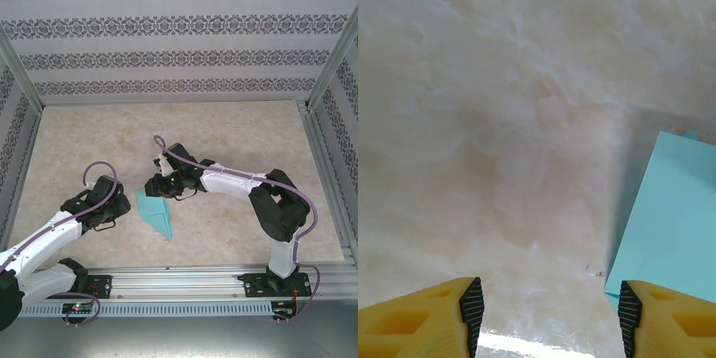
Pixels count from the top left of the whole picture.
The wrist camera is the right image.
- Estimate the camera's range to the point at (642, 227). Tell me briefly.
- The z-distance from the camera to the point at (642, 227) is 0.168 meters.
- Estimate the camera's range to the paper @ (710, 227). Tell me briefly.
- The z-distance from the camera to the paper @ (710, 227) is 0.158 meters.
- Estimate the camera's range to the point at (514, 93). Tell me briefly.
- The z-distance from the camera to the point at (514, 93) is 0.163 meters.
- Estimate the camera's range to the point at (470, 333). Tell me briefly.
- The z-distance from the camera to the point at (470, 333) is 0.084 meters.
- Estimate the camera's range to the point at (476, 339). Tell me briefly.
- The z-distance from the camera to the point at (476, 339) is 0.091 meters.
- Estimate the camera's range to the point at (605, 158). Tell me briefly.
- The z-distance from the camera to the point at (605, 158) is 0.179 meters.
